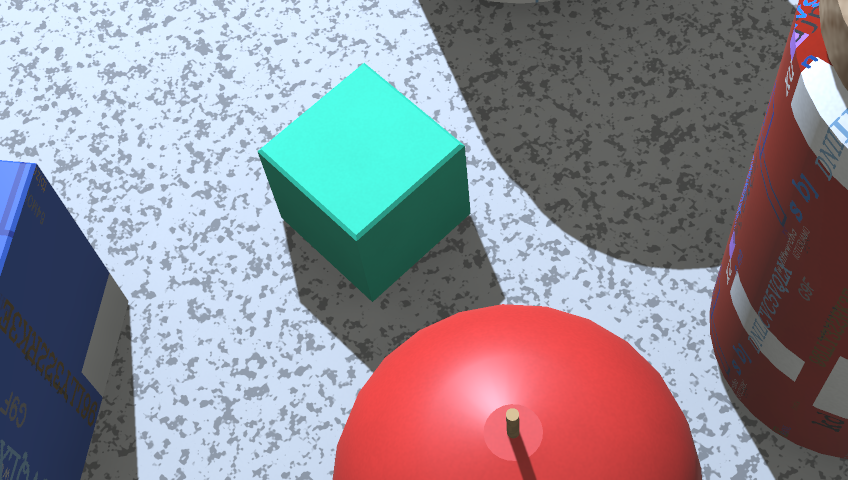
Distance (the point at (x=362, y=7), the cube at pixel (x=368, y=180)) (inches) = 4
distance camera to the cube at pixel (x=368, y=180) (inches) = 13
the point at (x=362, y=7) camera depth (inches) = 16
range the point at (x=49, y=291) to the point at (x=393, y=400) (inches) = 4
the point at (x=656, y=386) distance from lens (inches) = 11
